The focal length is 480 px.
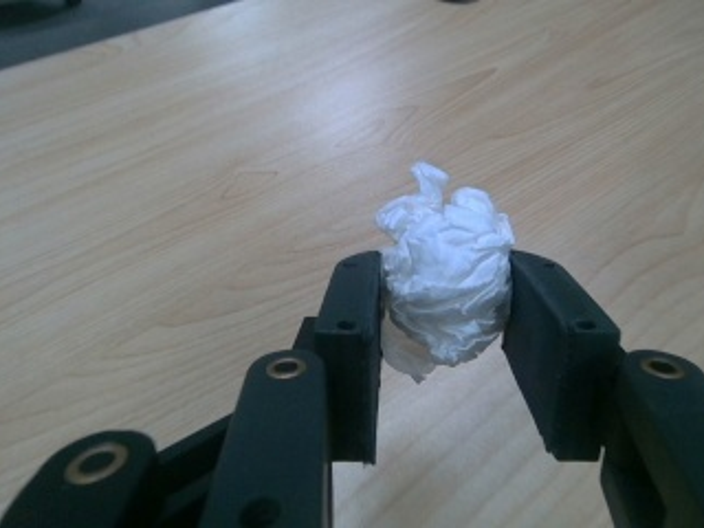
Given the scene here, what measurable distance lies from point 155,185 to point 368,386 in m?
0.217

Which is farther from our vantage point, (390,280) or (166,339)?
(166,339)

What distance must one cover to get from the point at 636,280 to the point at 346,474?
0.155 metres

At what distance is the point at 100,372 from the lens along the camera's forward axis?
0.193 m

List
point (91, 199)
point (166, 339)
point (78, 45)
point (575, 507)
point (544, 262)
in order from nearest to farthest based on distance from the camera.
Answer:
1. point (544, 262)
2. point (575, 507)
3. point (166, 339)
4. point (91, 199)
5. point (78, 45)

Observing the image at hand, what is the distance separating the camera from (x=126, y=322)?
0.678 ft

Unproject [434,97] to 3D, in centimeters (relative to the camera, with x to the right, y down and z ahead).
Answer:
(5.3, -10.6, 30.0)

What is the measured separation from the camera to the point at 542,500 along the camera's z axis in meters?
0.156

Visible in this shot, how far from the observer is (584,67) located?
321mm

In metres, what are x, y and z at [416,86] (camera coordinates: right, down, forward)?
(0.043, -0.115, 0.309)

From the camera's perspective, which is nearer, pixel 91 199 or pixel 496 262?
pixel 496 262

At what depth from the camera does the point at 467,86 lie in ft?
1.010

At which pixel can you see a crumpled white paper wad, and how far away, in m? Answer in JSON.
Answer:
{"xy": [445, 269], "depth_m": 0.094}

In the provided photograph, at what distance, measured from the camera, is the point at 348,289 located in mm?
89

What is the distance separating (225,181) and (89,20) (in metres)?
1.681

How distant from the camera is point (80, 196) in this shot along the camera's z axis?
0.253 metres

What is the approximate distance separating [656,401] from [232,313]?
174mm

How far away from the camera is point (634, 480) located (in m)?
0.064
